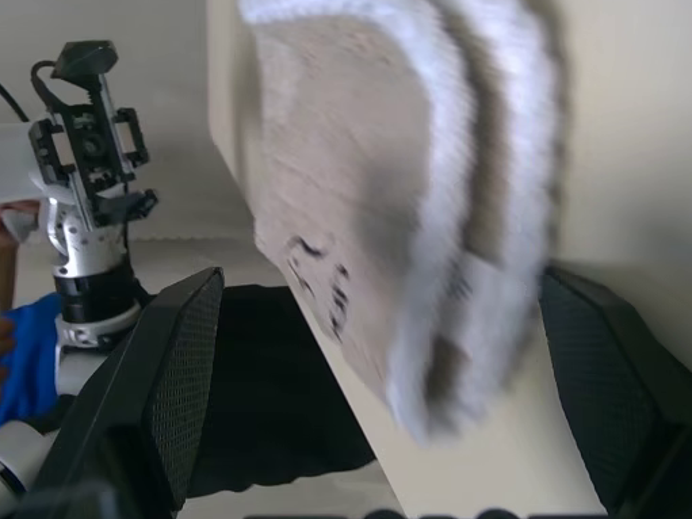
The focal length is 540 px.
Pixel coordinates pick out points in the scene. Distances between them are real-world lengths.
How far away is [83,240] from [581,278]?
0.381 m

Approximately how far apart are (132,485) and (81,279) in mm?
373

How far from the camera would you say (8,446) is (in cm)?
31.9

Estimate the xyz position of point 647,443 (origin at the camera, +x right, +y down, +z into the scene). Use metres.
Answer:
(0.044, 0.027, 0.078)

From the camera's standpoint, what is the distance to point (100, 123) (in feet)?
1.132

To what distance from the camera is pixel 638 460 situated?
80 mm

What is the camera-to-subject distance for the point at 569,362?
0.352ft

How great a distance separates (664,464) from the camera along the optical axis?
7.9cm

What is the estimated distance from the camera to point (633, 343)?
8.9 cm

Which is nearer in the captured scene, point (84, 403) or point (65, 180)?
point (84, 403)

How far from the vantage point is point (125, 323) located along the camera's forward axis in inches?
17.20

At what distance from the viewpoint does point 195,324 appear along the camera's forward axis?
108 millimetres

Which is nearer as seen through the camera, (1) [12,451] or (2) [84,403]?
(2) [84,403]

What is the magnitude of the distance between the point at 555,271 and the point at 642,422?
56 millimetres

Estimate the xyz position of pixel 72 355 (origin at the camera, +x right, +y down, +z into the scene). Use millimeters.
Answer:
(-220, 77, 423)

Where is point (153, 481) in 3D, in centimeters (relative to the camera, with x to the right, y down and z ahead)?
(-3.1, 3.5, 8.4)

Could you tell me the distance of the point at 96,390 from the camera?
0.270 feet

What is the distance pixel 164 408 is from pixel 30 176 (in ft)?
1.048
